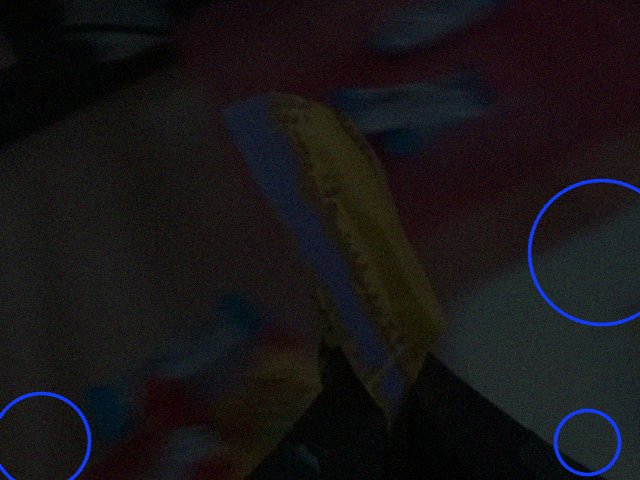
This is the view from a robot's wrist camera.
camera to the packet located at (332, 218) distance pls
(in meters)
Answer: I'd say 0.094 metres.
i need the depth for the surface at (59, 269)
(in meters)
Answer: I'd estimate 0.407 metres.
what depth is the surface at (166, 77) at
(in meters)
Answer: About 0.500 metres.
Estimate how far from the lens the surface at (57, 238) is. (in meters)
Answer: 0.425 metres from the camera.
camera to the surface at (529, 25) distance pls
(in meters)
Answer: It's 0.425 metres away.
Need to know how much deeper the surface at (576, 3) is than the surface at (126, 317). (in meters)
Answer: The gap is 0.056 metres.
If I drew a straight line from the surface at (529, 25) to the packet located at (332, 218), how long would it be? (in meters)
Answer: They're about 0.382 metres apart.
